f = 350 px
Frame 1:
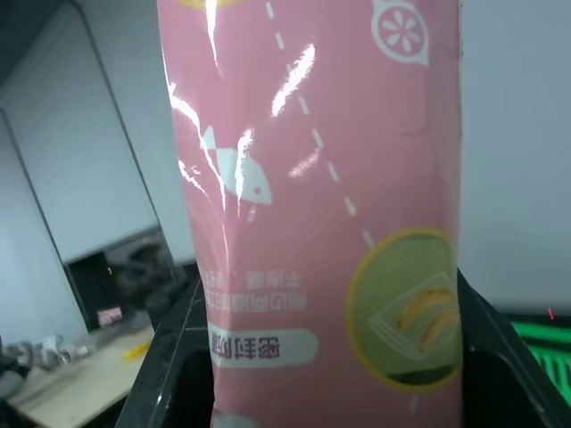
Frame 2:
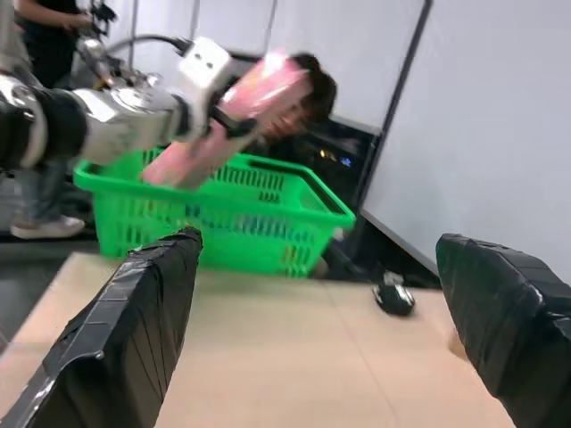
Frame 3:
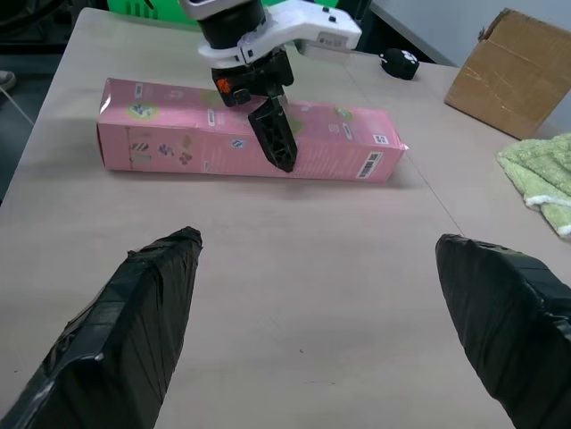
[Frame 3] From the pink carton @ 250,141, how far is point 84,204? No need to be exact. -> approximately 141 millimetres
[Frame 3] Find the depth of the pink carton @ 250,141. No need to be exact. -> approximately 305 millimetres
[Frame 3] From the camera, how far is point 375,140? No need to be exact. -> approximately 337 millimetres
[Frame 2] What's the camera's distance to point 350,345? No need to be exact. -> approximately 465 millimetres
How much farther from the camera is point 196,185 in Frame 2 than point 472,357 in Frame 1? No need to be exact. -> 483 millimetres
